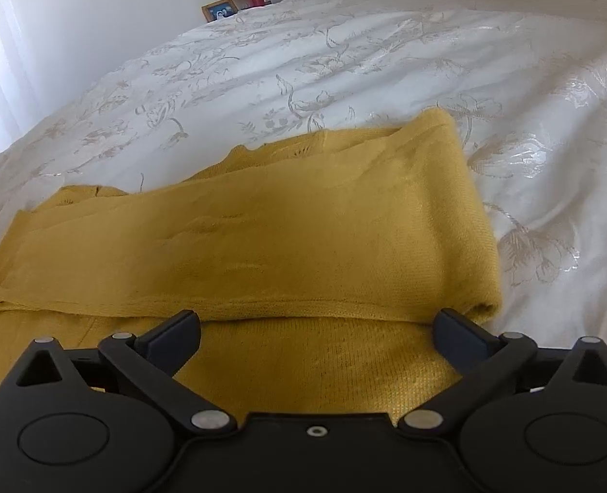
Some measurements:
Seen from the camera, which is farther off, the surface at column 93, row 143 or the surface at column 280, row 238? the surface at column 93, row 143
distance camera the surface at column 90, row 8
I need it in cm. 107 cm
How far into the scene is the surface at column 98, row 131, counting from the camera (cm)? 45 cm
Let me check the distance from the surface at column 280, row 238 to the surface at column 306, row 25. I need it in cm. 53 cm
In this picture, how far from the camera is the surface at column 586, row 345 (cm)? 7 cm
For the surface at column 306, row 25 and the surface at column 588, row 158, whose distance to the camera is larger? the surface at column 306, row 25
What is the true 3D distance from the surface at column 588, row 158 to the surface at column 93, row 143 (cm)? 54 cm
